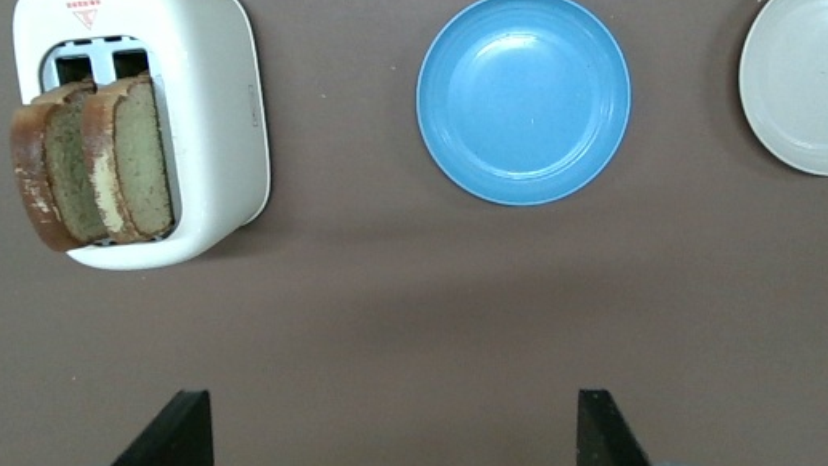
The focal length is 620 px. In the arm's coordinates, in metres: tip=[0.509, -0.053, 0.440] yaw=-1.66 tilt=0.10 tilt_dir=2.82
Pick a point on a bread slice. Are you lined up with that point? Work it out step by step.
Bread slice: at (48, 157)
Spot straight below the gripper: (435, 148)
Offset right in the image ≈ -0.237 m
Offset up in the image ≈ 0.031 m
Image right, in the arm's axes = (cos(yaw), sin(yaw)) = (cos(-1.66), sin(-1.66)) = (-0.089, -0.996)
Image up, in the arm's axes = (-sin(yaw), cos(yaw)) = (0.996, -0.089)
Move = offset right * image right + offset up * image up = -0.237 * (-0.089, -0.996) + 0.031 * (0.996, -0.089) = (0.052, 0.233) m
Goal = tip + move = (0.509, -0.053) + (0.052, 0.233) = (0.561, 0.180) m
Distance to move = sqrt(0.052^2 + 0.233^2) = 0.239 m
Lined up (within 0.02 m)? 0.239 >= 0.02, so no
